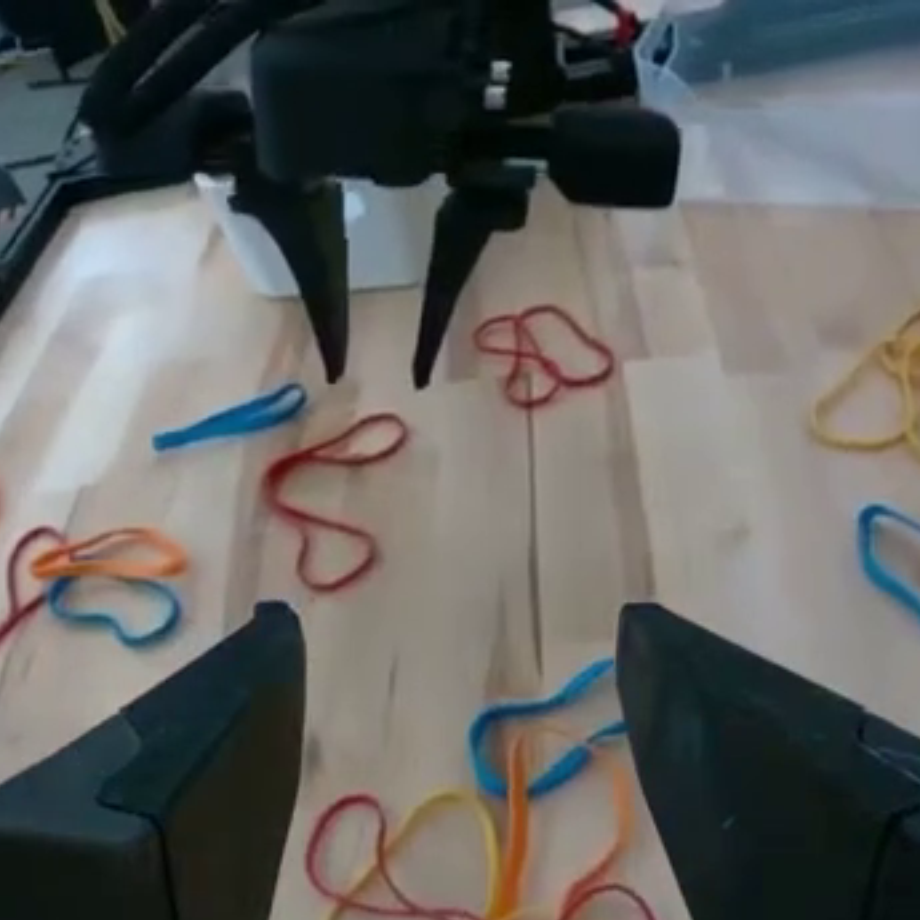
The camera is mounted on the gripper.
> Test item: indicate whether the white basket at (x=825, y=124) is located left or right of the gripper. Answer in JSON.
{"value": "right"}
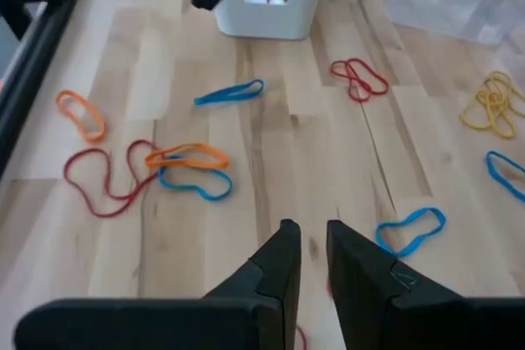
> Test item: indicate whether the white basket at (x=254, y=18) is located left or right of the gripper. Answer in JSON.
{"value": "left"}
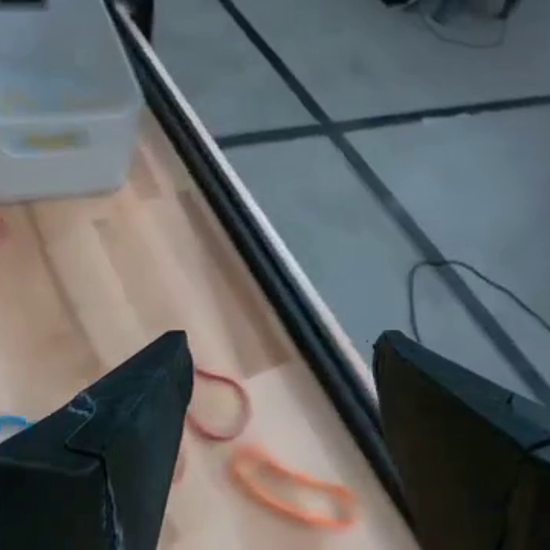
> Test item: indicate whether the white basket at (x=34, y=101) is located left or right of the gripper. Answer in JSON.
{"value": "left"}
